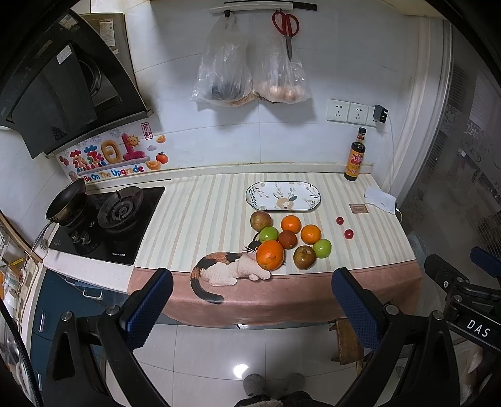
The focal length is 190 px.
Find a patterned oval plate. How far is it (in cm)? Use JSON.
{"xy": [283, 196], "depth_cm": 70.4}
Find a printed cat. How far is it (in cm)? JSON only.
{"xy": [226, 269], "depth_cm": 52.6}
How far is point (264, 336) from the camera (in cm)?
99.9
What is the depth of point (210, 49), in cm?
37.6
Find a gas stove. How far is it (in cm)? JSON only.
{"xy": [106, 219], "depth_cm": 63.8}
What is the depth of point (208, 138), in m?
0.711
